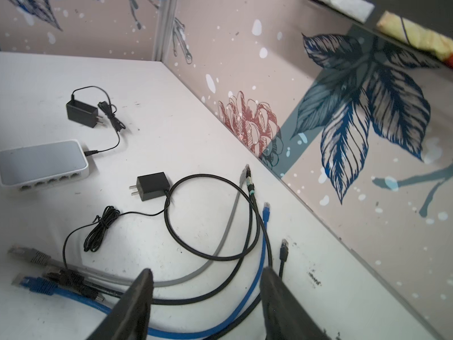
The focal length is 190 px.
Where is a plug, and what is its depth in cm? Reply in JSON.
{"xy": [153, 187], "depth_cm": 32.8}
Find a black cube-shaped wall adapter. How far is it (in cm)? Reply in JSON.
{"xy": [81, 112], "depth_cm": 37.7}
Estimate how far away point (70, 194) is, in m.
0.296
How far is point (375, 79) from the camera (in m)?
0.374
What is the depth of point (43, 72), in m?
0.456
